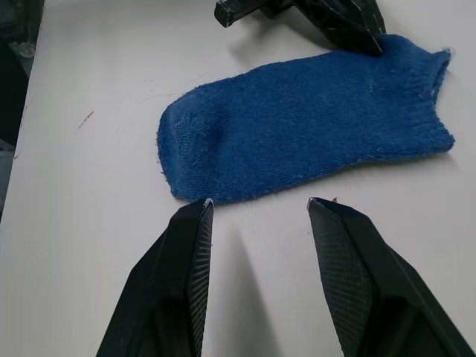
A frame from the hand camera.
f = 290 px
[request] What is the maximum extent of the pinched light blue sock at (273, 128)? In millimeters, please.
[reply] 154 mm
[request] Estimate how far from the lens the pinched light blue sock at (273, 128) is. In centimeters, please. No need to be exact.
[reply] 15 cm
